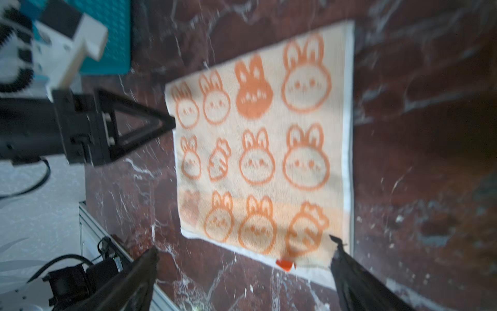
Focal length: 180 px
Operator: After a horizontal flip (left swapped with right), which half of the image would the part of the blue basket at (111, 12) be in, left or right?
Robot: right
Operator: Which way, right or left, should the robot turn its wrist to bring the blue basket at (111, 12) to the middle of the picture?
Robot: left
